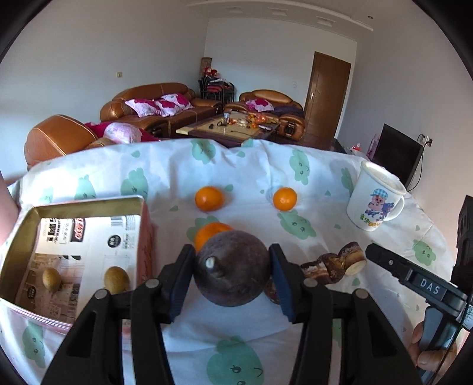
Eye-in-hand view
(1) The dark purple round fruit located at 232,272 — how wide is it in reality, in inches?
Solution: The dark purple round fruit located at 232,272: about 1.7 inches.
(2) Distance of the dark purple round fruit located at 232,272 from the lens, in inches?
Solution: Close to 3.5 inches.
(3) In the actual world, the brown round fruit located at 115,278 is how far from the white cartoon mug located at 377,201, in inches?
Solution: Close to 13.7 inches.
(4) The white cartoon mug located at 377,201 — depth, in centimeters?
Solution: 21.4 centimeters from the camera.
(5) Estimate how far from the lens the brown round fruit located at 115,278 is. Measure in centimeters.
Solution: The brown round fruit located at 115,278 sits about 12.8 centimeters away.
